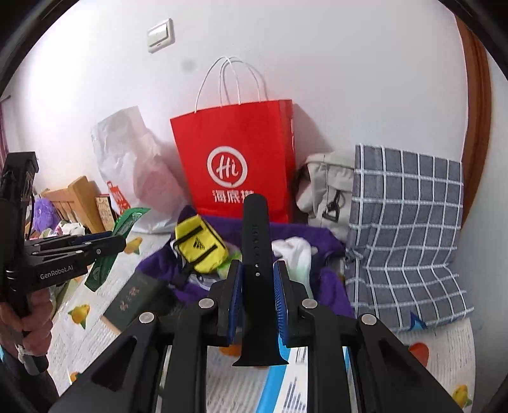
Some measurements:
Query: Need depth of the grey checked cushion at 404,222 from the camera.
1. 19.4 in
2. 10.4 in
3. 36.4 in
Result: 2. 10.4 in
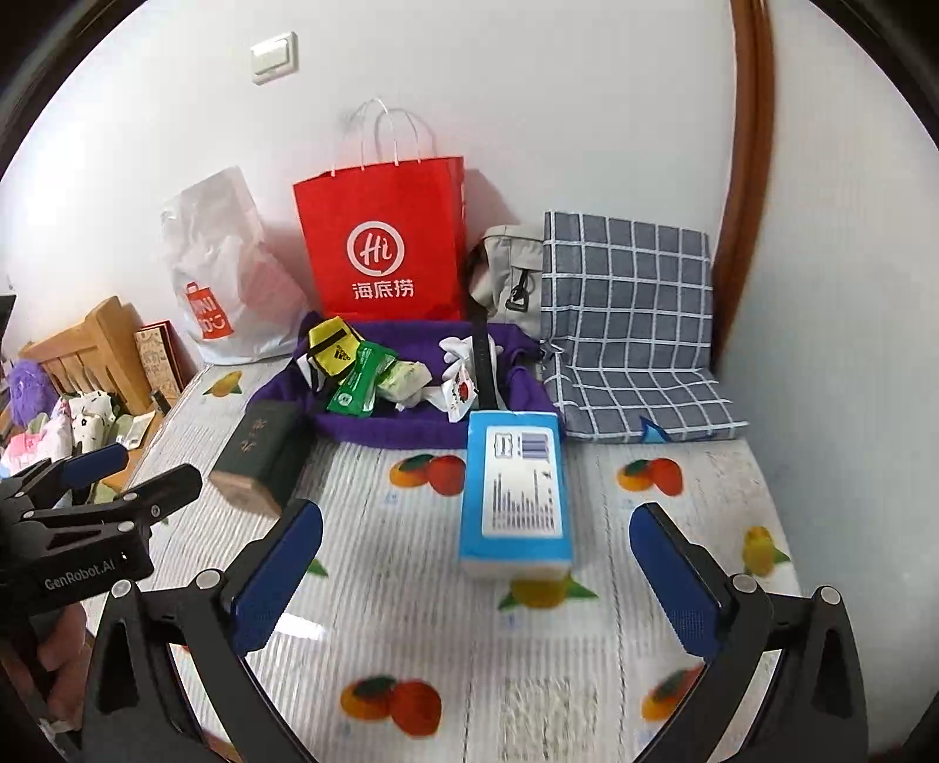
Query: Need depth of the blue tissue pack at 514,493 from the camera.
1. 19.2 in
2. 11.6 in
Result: 2. 11.6 in
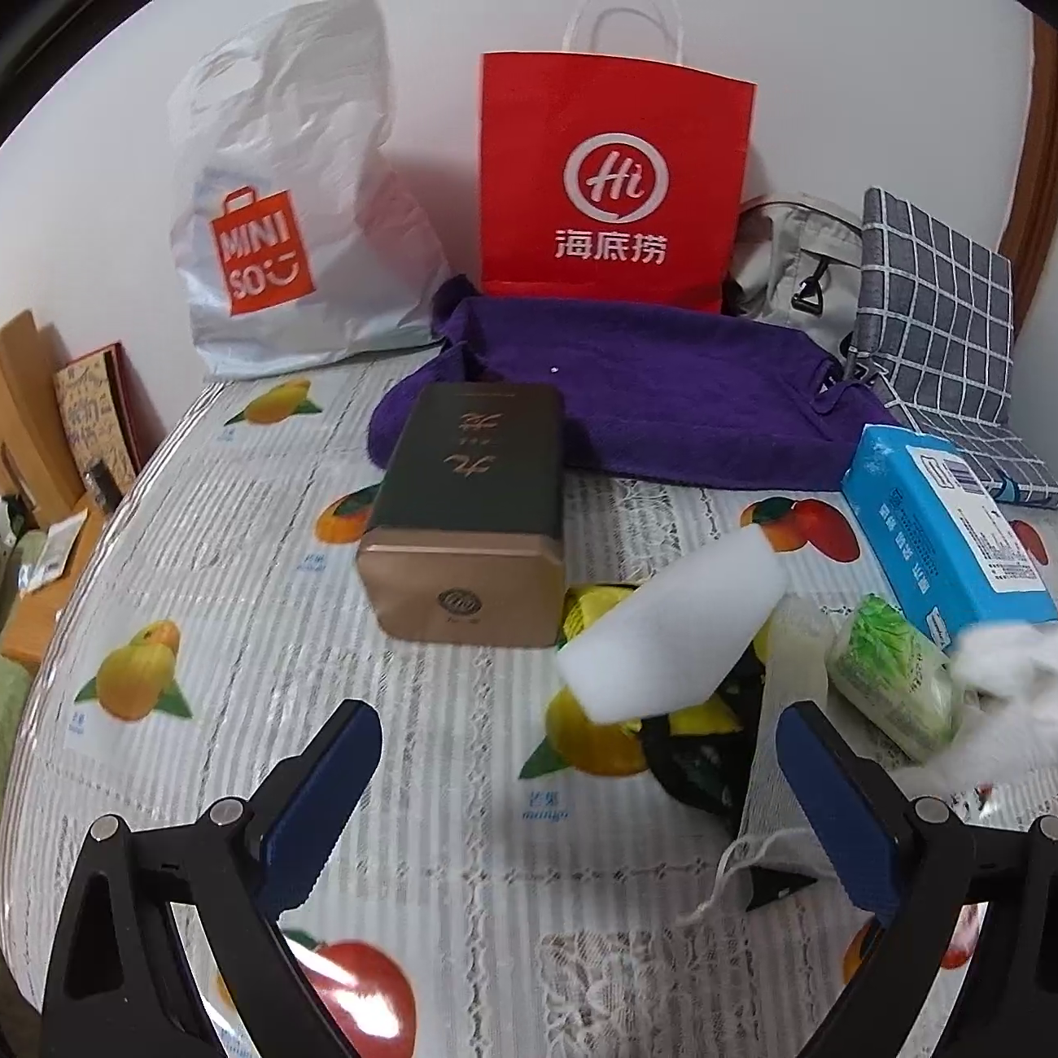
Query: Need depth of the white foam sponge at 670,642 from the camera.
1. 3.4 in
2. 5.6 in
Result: 2. 5.6 in
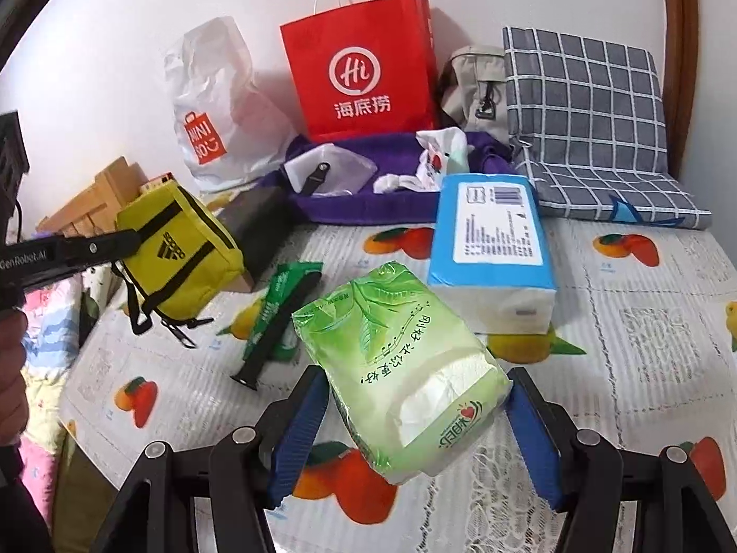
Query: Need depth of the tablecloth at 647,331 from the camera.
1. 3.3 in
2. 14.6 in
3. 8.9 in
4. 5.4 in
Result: 3. 8.9 in
